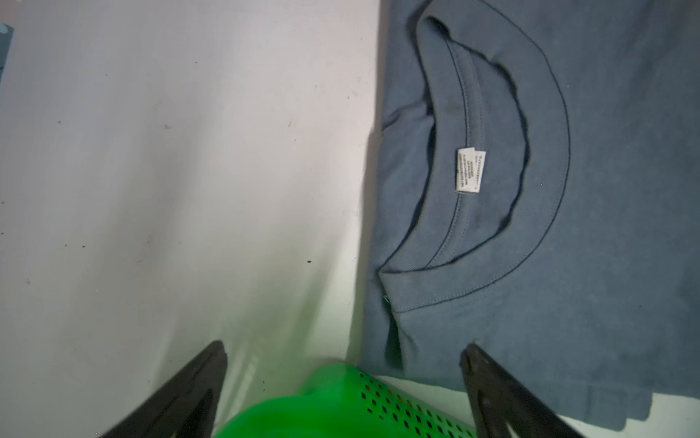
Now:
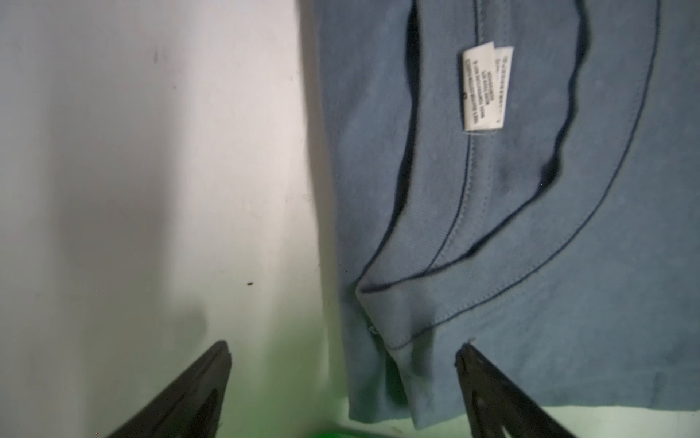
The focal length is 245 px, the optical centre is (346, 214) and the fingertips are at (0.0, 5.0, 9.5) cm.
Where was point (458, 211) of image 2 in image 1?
[447, 234]
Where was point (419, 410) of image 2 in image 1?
[407, 360]
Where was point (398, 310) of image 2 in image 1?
[403, 289]
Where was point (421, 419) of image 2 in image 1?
[408, 368]
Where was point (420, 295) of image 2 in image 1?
[419, 282]
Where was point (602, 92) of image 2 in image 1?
[539, 183]
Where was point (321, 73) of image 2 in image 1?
[379, 147]
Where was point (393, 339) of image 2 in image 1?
[398, 306]
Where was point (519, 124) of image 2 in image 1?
[488, 192]
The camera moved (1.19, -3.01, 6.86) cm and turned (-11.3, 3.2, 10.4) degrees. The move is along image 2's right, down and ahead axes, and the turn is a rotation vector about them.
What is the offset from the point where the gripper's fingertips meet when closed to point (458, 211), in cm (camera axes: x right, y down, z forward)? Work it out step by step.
Same point in image 1: (447, 234)
Lens distortion: small, but non-square pixels can throw off triangulation
Estimated depth ~ 10.4 cm
Right of the camera = (x - centre x) * depth / focal length = (458 - 346) * 10.4 / 245 = 4.8 cm
Down from the camera = (y - centre y) * depth / focal length = (211 - 214) * 10.4 / 245 = -0.1 cm
Offset = (right, down, depth) - fingertips = (4.8, -0.1, 10.4) - (0.0, 5.0, 9.5) = (4.8, -5.1, 0.9) cm
Between the fingers? no
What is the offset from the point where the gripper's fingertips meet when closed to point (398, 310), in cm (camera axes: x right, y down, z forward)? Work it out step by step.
Same point in image 1: (403, 289)
Lens distortion: small
Corrected for the turn = (403, 289) rotated by (11.3, -3.2, -10.4) degrees = (395, 229)
Parallax in y = 229 - 310 = -81 px
Pixels from centre = 229 - 214 = 15 px
Depth = (focal length * move down - pixels from centre * move ahead) / parallax = (245 * (-3.01) - 15 * 6.86) / (-81) = (-737.45 - 102.9) / (-81) = -840.35 / (-81) = 10.4 cm
Right of the camera ~ 2.2 cm
Down from the camera ~ 3.8 cm
Offset = (right, down, depth) - fingertips = (2.2, 3.8, 10.4) - (0.0, 5.0, 9.5) = (2.2, -1.2, 0.9) cm
Between the fingers? maybe
